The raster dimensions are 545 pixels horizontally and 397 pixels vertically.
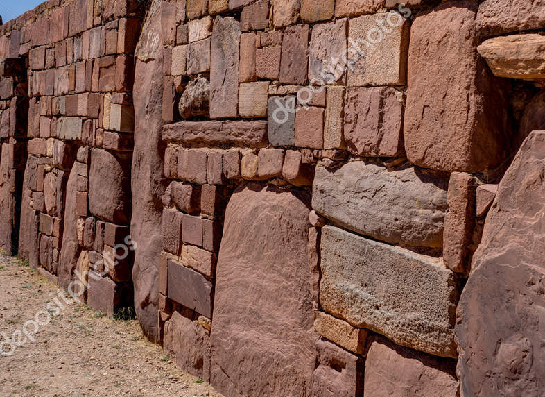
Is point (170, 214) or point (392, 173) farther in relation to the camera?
point (170, 214)

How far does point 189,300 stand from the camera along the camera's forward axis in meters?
4.98

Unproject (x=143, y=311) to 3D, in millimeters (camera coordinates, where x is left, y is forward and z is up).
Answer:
(1051, 5729, -916)

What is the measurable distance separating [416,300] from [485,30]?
1196 mm

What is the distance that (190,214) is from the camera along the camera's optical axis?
16.4 feet

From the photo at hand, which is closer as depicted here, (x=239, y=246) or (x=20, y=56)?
(x=239, y=246)

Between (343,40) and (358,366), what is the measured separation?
1636 millimetres

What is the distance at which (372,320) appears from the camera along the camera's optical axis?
3340 millimetres

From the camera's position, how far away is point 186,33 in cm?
505

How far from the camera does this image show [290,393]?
3967mm

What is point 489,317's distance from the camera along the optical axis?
9.03ft

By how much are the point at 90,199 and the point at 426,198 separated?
436 cm

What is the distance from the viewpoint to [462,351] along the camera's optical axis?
289cm

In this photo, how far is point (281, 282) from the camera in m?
4.06

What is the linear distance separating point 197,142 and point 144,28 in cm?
149

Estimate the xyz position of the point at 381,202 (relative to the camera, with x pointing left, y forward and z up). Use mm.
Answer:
(-514, 3246, -16)

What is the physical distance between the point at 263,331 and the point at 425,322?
138cm

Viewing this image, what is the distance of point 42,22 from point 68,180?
2086 millimetres

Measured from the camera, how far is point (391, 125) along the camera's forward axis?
3.17 meters

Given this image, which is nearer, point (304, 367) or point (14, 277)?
point (304, 367)

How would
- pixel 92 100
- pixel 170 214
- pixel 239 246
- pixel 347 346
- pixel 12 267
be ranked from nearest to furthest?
pixel 347 346 < pixel 239 246 < pixel 170 214 < pixel 92 100 < pixel 12 267

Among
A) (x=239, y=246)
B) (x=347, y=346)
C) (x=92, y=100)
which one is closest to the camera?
(x=347, y=346)

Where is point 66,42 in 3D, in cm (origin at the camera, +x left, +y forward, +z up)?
(221, 736, 167)
